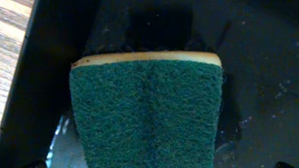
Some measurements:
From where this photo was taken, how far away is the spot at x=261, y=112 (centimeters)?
The camera is separated from the spot at x=261, y=112 by 11.6 cm.
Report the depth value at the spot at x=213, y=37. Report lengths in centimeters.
The spot at x=213, y=37 appears at a camera distance of 10.9 cm.
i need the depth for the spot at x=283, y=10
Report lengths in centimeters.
The distance between the lens and the spot at x=283, y=10 is 10.6 cm.
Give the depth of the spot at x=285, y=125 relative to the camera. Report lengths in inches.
In this image, the depth of the spot at x=285, y=125 is roughly 4.6 in.
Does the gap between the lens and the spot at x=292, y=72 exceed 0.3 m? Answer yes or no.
No.
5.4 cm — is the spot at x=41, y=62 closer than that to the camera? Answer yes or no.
No.
